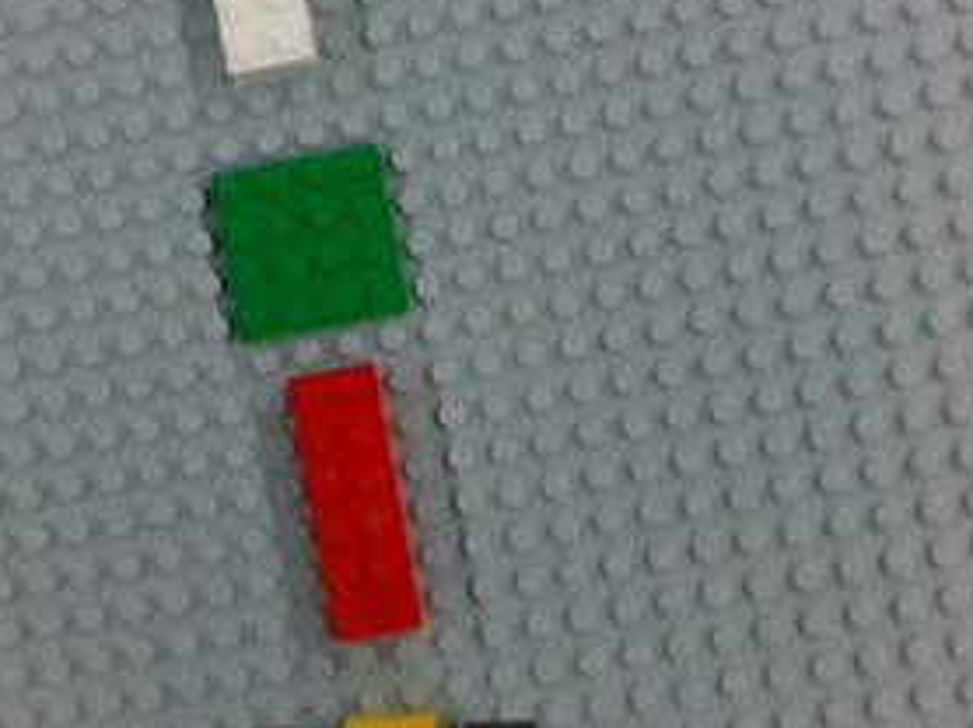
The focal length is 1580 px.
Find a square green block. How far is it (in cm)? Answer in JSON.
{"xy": [302, 208], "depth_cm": 28.6}
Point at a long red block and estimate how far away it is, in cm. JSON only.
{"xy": [334, 397], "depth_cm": 27.8}
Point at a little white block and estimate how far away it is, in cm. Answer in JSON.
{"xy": [264, 22], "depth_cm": 28.4}
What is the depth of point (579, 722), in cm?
27.8
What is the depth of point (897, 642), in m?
0.275
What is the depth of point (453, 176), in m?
0.288
